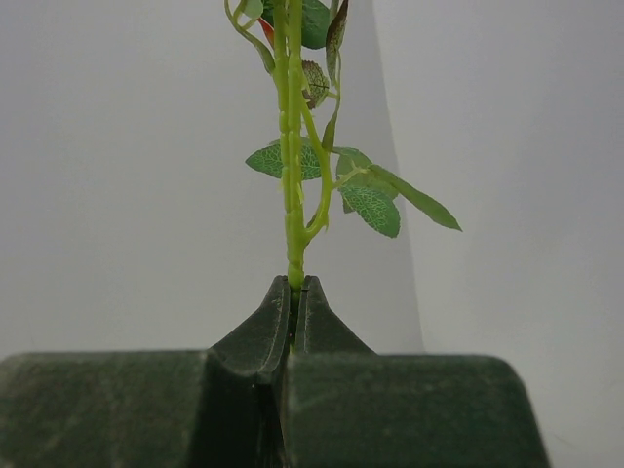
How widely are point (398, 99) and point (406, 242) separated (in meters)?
0.222

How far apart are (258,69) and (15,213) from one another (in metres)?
0.321

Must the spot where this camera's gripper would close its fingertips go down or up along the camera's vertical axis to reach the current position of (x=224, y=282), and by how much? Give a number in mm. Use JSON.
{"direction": "down", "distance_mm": 43}

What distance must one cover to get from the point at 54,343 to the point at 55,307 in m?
0.045

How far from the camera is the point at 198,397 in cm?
3.5

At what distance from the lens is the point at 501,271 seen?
18.13 inches

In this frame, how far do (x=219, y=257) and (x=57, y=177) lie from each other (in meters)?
0.204

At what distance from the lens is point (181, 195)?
0.472 m

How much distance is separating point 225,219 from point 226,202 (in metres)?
0.023

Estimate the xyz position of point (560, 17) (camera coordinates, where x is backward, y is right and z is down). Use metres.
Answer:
(-0.314, 0.204, -0.182)

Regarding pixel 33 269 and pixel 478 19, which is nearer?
pixel 478 19

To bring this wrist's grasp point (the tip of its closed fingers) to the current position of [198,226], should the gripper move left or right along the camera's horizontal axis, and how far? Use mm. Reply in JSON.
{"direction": "left", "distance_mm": 142}

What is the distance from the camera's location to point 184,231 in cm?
48.2

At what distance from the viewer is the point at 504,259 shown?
450 mm

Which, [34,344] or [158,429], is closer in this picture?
[158,429]

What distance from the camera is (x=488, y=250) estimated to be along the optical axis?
1.535 ft

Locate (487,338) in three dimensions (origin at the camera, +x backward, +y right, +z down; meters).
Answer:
(-0.521, 0.238, 0.141)

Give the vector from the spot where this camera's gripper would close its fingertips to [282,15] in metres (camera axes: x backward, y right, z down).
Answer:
(0.045, -0.003, -0.080)

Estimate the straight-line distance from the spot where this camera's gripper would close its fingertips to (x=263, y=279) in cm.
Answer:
39.8

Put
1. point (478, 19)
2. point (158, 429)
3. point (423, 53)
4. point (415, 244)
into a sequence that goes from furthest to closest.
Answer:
point (415, 244), point (423, 53), point (478, 19), point (158, 429)

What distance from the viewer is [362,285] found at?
61.0 cm

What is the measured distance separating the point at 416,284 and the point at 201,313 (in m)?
0.351

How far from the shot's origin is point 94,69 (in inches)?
16.20

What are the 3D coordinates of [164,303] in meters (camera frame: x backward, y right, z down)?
(-0.491, -0.194, 0.087)

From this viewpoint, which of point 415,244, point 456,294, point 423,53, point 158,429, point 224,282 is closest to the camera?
point 158,429

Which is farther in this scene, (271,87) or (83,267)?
(271,87)

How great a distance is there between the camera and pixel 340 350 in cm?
7.9
